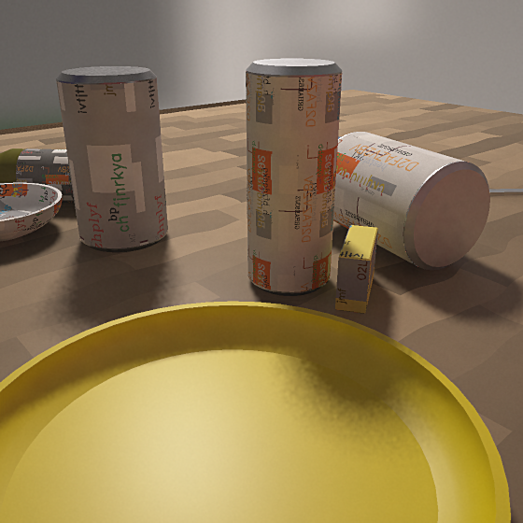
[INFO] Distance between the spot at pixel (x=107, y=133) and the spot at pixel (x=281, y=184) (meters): 0.130
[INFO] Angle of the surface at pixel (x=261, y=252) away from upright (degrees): 0
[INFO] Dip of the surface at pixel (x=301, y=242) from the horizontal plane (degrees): 90
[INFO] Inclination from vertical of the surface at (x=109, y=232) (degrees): 0
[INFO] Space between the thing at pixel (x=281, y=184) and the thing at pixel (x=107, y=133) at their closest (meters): 0.083
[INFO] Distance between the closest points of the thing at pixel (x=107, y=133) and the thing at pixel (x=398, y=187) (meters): 0.114
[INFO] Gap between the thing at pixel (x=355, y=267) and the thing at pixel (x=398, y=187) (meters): 0.011
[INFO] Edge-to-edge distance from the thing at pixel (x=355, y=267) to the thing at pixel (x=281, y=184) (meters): 0.009
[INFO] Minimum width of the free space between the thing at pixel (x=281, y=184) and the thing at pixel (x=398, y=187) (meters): 0.035
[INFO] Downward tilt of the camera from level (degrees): 25
